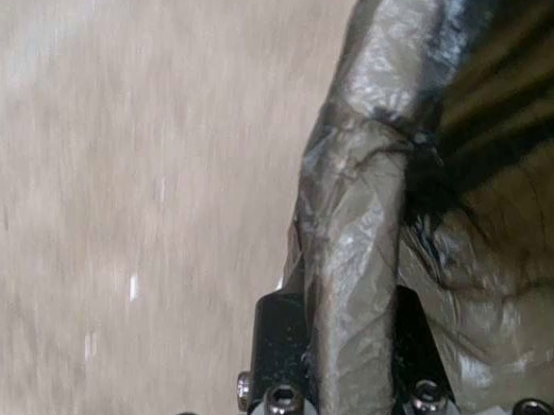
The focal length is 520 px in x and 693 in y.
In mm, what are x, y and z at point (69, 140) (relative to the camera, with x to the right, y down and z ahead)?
(-157, -37, 393)

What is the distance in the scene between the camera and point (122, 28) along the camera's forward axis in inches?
17.49

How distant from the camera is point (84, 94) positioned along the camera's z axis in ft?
1.352

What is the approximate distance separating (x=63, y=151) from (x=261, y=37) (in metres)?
0.178

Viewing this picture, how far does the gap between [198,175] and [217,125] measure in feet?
0.128

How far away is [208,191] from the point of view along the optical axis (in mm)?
385

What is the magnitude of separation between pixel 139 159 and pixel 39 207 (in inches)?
2.92

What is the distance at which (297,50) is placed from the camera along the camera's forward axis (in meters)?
0.450

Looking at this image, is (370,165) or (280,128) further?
(280,128)

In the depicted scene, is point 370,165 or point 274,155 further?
point 274,155

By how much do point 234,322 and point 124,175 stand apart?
119 millimetres

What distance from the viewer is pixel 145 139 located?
40.0 centimetres

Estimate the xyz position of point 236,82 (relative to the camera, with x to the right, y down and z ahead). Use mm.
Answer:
(-34, -77, 432)

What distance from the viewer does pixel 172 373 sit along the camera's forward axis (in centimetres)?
33.2

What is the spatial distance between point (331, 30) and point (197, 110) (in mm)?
136

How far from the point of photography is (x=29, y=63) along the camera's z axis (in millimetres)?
419

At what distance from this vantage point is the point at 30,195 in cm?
37.2

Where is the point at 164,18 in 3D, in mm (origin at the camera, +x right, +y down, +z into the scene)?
(-98, -122, 455)

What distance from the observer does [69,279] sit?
1.147 feet

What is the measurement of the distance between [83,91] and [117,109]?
0.030 m

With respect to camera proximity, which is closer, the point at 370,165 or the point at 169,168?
the point at 370,165
